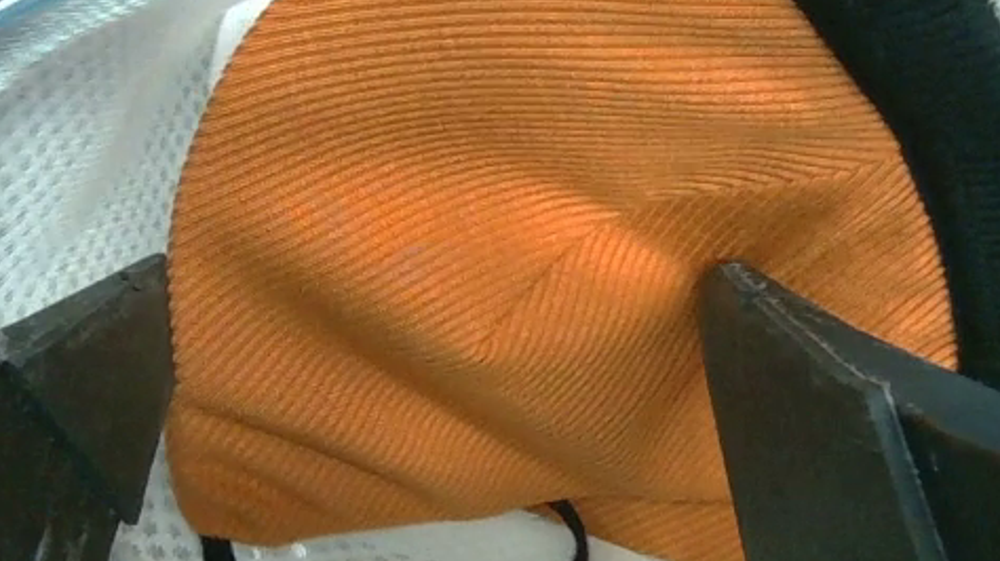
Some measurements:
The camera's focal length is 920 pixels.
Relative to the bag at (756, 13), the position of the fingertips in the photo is lower.
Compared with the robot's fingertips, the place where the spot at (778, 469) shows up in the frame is lower.
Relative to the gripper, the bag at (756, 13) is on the right.
